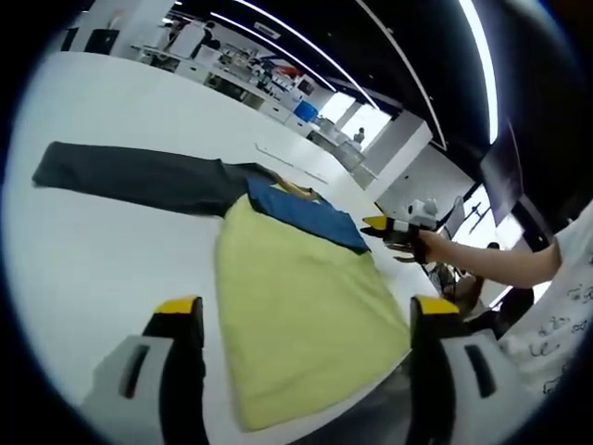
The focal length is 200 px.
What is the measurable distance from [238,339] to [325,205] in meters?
0.406

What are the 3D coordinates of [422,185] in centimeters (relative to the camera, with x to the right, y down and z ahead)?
(317.8, -84.7, 459.3)

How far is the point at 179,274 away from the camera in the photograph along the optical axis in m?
0.150

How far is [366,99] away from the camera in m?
5.712

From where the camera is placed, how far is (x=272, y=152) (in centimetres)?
57.3

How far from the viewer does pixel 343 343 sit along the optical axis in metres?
0.207

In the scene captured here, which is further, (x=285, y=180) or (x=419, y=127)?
(x=419, y=127)

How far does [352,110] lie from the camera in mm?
6187

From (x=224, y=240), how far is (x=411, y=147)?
4.992 metres

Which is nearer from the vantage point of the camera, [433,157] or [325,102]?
[433,157]

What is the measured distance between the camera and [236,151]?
16.59 inches

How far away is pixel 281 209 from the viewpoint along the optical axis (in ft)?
1.133

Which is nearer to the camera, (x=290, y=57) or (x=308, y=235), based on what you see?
(x=308, y=235)

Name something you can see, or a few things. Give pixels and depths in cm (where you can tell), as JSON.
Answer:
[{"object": "white table", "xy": [102, 250]}, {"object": "dark grey sleeve", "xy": [139, 176], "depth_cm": 18.0}]

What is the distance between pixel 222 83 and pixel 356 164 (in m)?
2.556

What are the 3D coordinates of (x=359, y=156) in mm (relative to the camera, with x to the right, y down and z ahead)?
(833, -927, 2800)

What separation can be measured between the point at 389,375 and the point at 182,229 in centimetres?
34.8

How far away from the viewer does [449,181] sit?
4052 millimetres
